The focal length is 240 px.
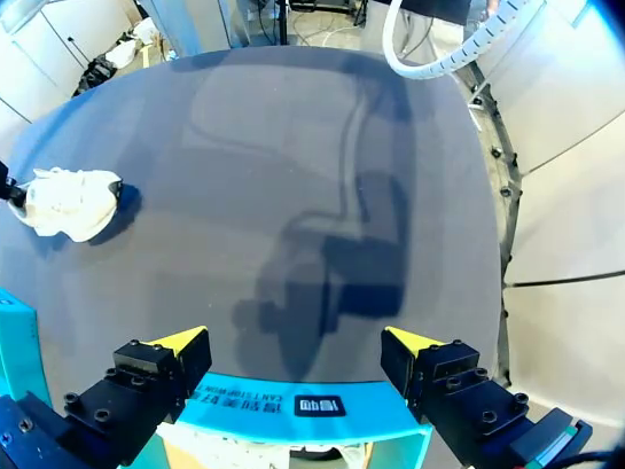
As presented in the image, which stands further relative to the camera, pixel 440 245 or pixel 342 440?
pixel 440 245

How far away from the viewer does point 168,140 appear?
1.173 feet

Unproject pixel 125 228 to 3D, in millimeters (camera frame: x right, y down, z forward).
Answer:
(-313, -12, 320)

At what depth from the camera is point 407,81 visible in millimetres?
419

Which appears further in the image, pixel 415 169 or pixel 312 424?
pixel 415 169

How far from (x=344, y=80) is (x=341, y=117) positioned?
10.2 cm

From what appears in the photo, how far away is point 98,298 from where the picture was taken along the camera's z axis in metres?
0.29

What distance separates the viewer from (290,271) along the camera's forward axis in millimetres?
326

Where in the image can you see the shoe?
(71, 202)

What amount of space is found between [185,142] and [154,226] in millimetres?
154

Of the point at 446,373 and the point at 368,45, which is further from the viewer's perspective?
the point at 368,45

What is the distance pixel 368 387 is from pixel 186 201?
1.258 feet

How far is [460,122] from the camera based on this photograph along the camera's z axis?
0.41 m

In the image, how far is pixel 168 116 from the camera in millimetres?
369

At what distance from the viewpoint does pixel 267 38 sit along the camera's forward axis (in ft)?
3.61

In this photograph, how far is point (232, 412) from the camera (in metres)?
0.19

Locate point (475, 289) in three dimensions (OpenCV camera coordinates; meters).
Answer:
(0.278, 0.091, 0.337)

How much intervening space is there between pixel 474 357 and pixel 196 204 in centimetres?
37.0
